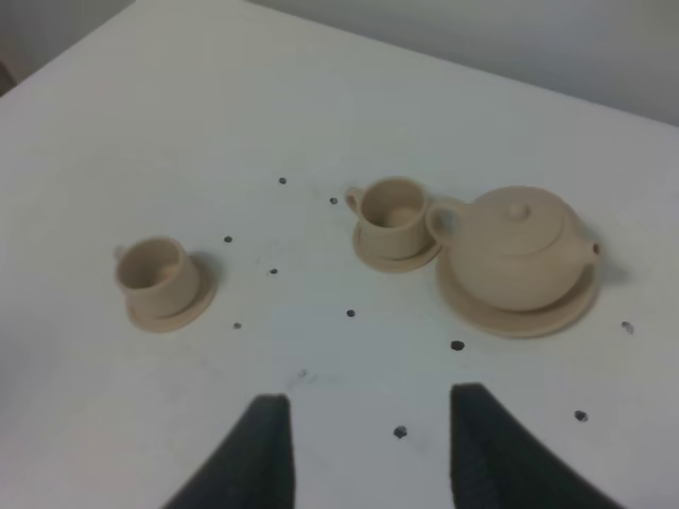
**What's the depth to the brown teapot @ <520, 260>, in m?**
approx. 0.400 metres

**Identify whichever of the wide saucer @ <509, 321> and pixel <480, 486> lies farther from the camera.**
the wide saucer @ <509, 321>

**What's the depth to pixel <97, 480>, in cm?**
approx. 43.8 centimetres

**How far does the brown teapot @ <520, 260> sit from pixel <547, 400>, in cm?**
approx. 9.0 centimetres

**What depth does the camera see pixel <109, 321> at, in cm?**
approx. 51.9 centimetres

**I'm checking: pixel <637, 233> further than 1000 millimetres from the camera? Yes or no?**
no

